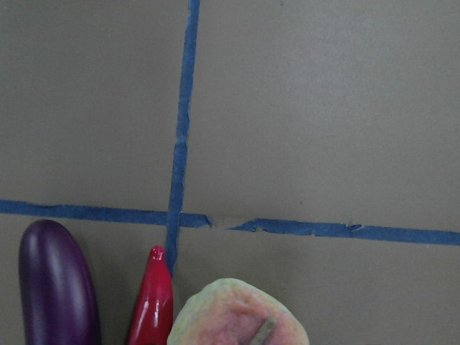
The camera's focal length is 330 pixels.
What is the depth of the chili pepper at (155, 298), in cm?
20.7
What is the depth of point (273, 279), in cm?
23.3
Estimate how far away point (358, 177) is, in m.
0.249
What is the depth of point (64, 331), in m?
0.196
